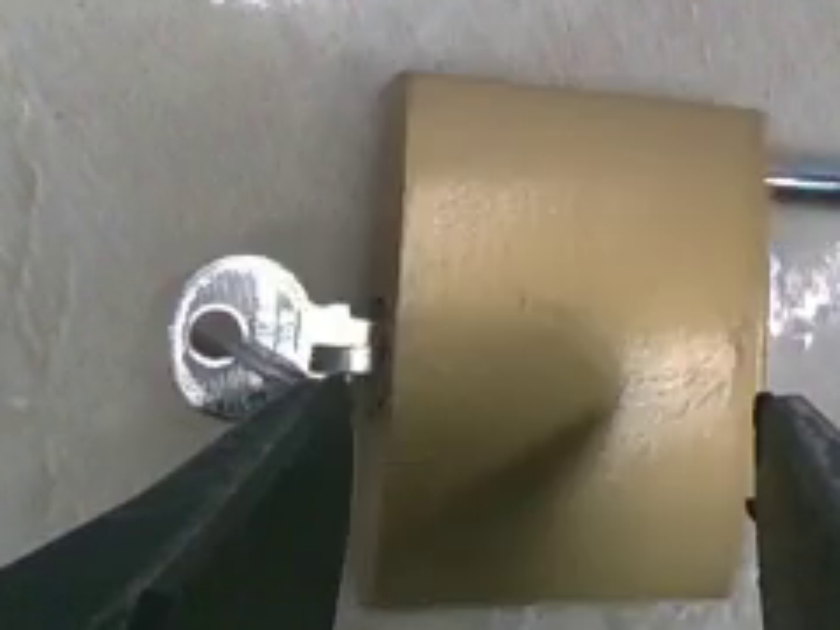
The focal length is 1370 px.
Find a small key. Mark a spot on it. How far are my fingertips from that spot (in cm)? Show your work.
Where the fingertips would meet: at (548, 422), depth ≈ 14.8 cm
Small key: at (257, 334), depth ≈ 17.3 cm
Forward = object depth - fingertip depth = 17.3 - 14.8 = 2.5 cm
Right of the fingertips ≈ -3.8 cm
Down from the fingertips ≈ -0.7 cm
Total distance = √(forward² + right² + down²) = √(2.5² + (-3.8)² + (-0.7)²) = 4.6 cm
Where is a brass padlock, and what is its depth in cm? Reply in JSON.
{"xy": [568, 362], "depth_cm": 16.2}
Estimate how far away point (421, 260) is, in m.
0.158
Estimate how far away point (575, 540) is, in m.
0.161
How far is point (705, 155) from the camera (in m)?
0.172
